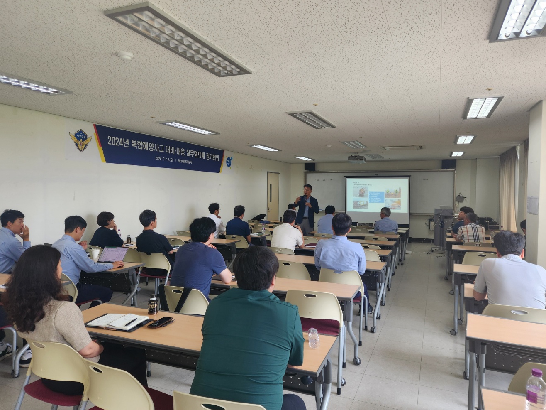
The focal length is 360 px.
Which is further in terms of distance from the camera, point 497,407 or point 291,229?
point 291,229

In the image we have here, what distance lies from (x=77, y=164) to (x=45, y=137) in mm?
642

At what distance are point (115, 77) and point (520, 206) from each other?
742 centimetres

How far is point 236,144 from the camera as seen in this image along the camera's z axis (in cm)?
847

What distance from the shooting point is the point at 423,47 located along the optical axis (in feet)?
9.12

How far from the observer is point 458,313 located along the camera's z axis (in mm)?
4814

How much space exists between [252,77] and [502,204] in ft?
31.8

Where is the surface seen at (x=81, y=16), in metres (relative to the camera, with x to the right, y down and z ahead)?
(-1.23, -1.21, 2.31)

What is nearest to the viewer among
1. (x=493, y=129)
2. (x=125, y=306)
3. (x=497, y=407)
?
(x=497, y=407)

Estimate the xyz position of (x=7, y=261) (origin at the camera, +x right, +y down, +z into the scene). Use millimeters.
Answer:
(-3026, 648, 4044)

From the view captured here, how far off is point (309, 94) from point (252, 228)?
488cm

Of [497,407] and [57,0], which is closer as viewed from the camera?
[497,407]

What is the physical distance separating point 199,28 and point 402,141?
6.41 m

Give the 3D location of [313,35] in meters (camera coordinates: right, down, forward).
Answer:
(0.29, -1.21, 2.59)

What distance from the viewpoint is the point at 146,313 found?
8.15 feet

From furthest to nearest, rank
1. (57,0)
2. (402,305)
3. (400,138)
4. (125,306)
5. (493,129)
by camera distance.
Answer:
(400,138) > (493,129) > (402,305) > (125,306) > (57,0)

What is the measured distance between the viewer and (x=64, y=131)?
546 cm

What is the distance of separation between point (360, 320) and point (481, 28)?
2.75 meters

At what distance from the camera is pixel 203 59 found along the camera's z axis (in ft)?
10.2

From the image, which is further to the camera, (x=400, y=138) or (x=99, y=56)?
(x=400, y=138)

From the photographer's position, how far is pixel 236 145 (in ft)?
28.3

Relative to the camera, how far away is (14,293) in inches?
72.0

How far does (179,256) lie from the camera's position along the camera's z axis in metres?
3.00
